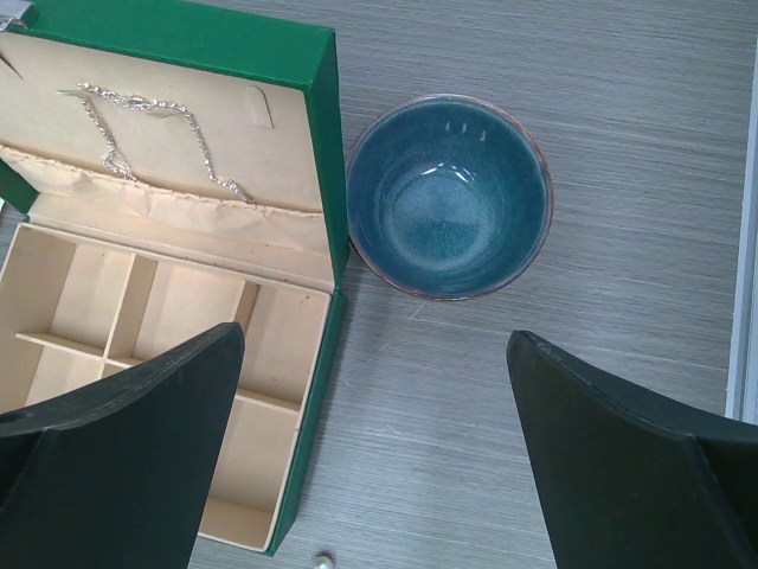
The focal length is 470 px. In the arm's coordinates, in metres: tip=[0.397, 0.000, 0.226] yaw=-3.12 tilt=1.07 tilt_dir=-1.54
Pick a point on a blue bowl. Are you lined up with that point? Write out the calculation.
Blue bowl: at (451, 186)
Spot straight below the gripper: (384, 360)
Gap right in the image ≈ 0.053 m
Gap up in the image ≈ 0.131 m
Image right, in the arm's axes = (cos(yaw), sin(yaw)) = (cos(-3.12), sin(-3.12)) = (-1.000, -0.022)
Image up, in the arm's axes = (-sin(yaw), cos(yaw)) = (0.022, -1.000)
Move = gap right × image right + gap up × image up = 0.053 × (-1.000, -0.022) + 0.131 × (0.022, -1.000) = (-0.050, -0.132) m
New position = tip + move = (0.397, 0.000) + (-0.050, -0.132) = (0.347, -0.132) m
Distance to move = √((-0.050)² + (-0.132)²) = 0.141 m
Lined up (within 0.02 m)? 0.141 ≥ 0.02, so no
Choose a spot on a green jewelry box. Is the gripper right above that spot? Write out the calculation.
Green jewelry box: at (122, 267)
Spot straight below the gripper: (384, 360)
Gap right in the image ≈ -0.209 m
Gap up in the image ≈ 0.072 m
Image right, in the arm's axes = (cos(yaw), sin(yaw)) = (cos(-3.12), sin(-3.12)) = (-1.000, -0.022)
Image up, in the arm's axes = (-sin(yaw), cos(yaw)) = (0.022, -1.000)
Move = gap right × image right + gap up × image up = -0.209 × (-1.000, -0.022) + 0.072 × (0.022, -1.000) = (0.211, -0.067) m
New position = tip + move = (0.397, 0.000) + (0.211, -0.067) = (0.608, -0.067) m
Distance to move = √(0.211² + (-0.067)²) = 0.221 m
Lined up (within 0.02 m)? 0.221 ≥ 0.02, so no
